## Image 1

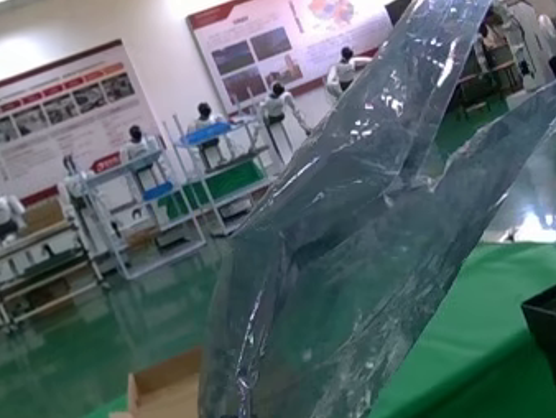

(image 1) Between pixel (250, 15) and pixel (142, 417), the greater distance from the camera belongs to pixel (250, 15).
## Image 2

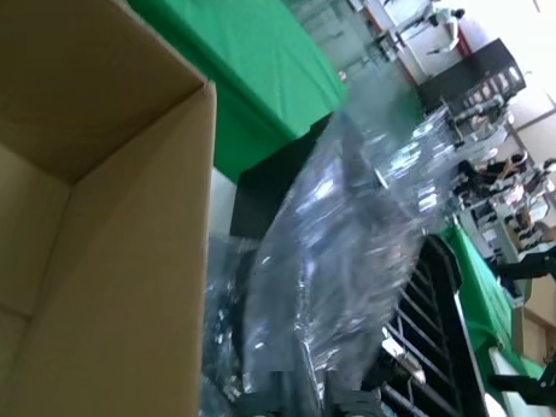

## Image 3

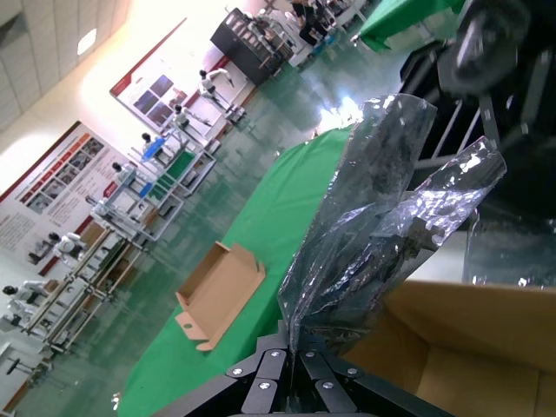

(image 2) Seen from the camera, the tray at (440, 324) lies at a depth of 2 feet.
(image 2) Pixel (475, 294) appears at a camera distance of 6 feet.
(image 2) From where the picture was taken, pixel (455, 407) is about 2 feet away.
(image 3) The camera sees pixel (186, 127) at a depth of 24 feet.
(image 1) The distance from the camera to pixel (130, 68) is 25 feet.
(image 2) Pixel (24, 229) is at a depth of 1 foot.
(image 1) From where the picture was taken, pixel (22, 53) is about 24 feet away.
